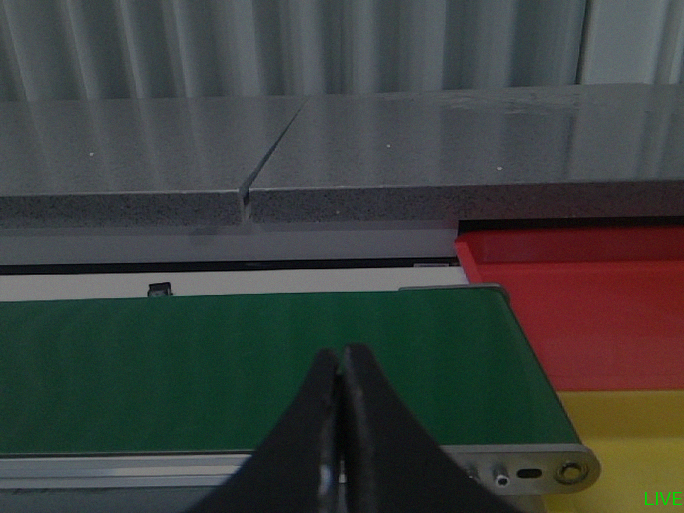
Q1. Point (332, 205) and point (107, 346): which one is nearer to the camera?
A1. Point (107, 346)

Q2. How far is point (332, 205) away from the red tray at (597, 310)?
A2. 26.4 cm

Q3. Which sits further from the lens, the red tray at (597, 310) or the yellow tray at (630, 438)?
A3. The red tray

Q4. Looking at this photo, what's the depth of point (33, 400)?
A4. 29.4 cm

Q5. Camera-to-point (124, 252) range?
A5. 58.1 cm

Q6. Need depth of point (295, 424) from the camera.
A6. 8.1 cm

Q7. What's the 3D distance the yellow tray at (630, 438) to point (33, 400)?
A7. 35.8 cm

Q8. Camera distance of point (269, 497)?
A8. 6.3 cm

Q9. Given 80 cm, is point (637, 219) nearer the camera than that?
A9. Yes

